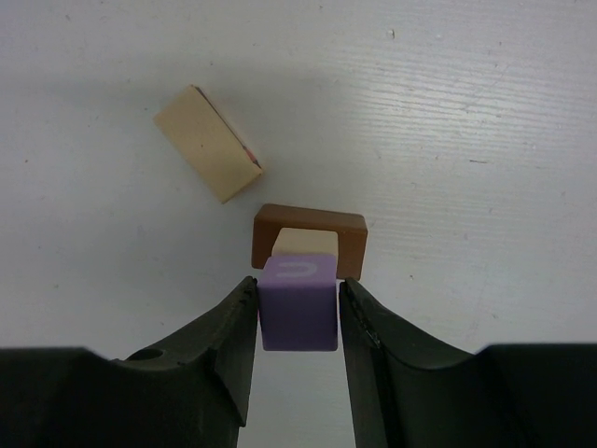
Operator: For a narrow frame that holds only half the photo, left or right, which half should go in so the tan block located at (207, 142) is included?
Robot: Left
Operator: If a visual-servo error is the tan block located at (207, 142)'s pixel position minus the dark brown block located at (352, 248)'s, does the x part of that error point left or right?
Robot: Left
